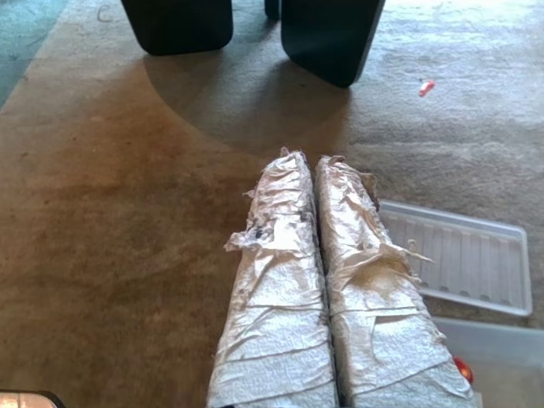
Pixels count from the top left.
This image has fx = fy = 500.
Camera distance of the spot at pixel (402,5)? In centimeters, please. 149 centimeters
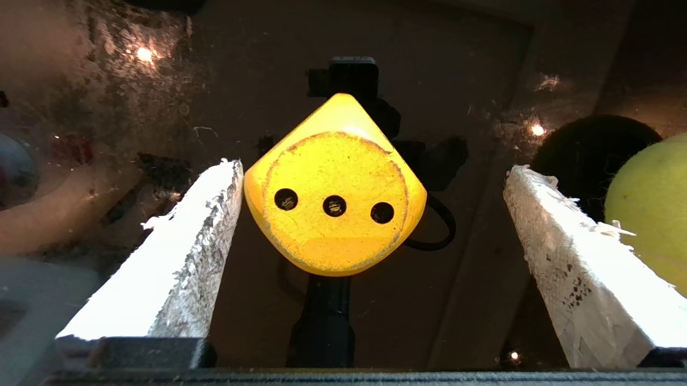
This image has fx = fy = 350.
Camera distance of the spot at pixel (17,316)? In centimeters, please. 16 centimeters
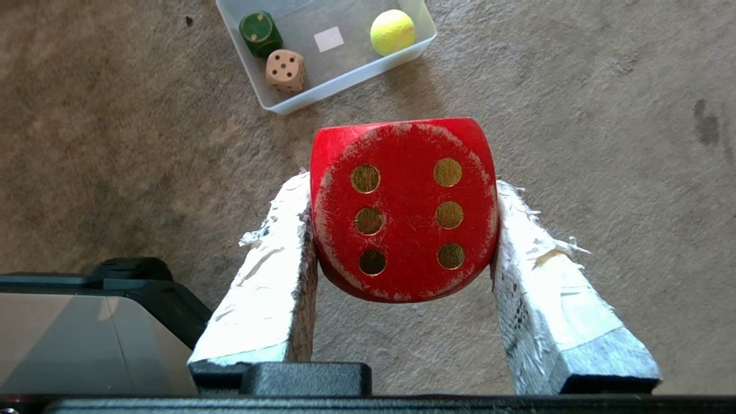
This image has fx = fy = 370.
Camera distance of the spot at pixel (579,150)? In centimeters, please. 59 centimeters
